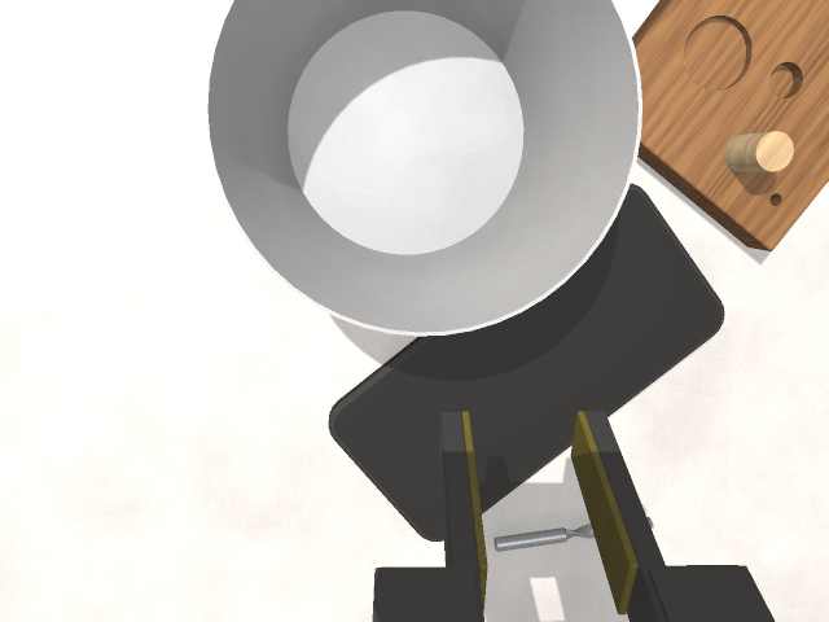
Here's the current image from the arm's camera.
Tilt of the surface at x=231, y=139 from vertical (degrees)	10 deg
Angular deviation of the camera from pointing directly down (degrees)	12 deg
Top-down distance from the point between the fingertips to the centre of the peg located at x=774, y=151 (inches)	5 inches
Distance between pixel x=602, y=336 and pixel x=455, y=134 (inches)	4 inches
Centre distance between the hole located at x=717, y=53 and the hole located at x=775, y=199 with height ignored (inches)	2 inches
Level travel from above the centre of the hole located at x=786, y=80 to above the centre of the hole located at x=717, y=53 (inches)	1 inch
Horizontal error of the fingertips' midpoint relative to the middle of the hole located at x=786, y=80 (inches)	6 inches
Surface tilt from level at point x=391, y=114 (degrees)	0 deg
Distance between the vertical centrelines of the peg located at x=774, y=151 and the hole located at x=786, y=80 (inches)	1 inch
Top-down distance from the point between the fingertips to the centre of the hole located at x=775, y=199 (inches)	5 inches
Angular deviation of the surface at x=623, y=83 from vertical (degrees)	10 deg
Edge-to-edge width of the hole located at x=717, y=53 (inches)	1 inch
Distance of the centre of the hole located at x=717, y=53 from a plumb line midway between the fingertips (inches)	5 inches
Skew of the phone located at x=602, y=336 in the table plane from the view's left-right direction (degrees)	38 deg
